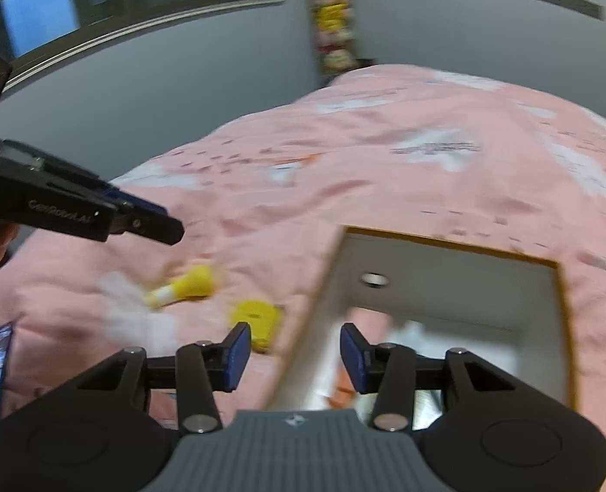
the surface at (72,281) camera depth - 29.1 cm
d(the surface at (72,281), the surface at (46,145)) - 100.2 cm
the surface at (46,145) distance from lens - 88.2 cm
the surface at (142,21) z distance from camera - 101.3 cm
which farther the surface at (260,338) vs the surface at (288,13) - the surface at (288,13)
